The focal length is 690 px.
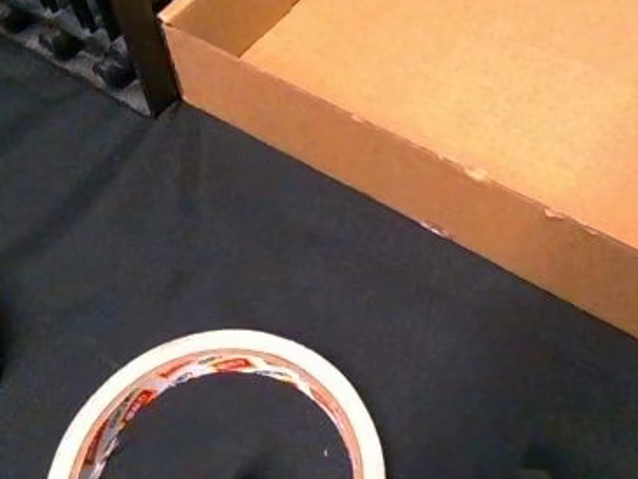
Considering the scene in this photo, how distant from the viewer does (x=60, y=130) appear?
0.276 meters

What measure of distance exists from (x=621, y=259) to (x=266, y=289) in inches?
4.28

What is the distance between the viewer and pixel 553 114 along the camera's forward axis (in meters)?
0.262

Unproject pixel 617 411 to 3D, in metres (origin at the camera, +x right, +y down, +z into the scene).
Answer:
(0.087, 0.050, 0.193)

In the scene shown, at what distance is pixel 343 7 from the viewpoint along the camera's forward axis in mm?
306

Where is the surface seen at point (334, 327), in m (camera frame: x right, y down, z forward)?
(0.005, 0.028, 0.216)

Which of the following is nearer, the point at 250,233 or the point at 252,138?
the point at 250,233

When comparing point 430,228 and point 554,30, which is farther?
point 554,30

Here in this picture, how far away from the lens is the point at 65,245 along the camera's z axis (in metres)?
0.243

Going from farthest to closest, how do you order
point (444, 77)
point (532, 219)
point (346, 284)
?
point (444, 77)
point (346, 284)
point (532, 219)

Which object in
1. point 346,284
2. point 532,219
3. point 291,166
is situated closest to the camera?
point 532,219

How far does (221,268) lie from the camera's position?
0.763 feet

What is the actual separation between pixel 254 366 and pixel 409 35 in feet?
0.526

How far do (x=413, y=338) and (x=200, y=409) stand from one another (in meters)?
0.068

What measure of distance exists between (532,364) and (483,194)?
5.3cm

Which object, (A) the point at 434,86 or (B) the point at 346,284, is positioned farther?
(A) the point at 434,86

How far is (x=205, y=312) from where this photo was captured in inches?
8.77

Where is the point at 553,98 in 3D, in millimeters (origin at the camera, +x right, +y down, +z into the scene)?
(91, -55, 267)

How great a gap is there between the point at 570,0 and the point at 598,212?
0.379 feet

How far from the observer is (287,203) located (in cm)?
24.6

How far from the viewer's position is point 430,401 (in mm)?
199

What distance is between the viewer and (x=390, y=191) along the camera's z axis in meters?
0.235

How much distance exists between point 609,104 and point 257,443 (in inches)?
7.22
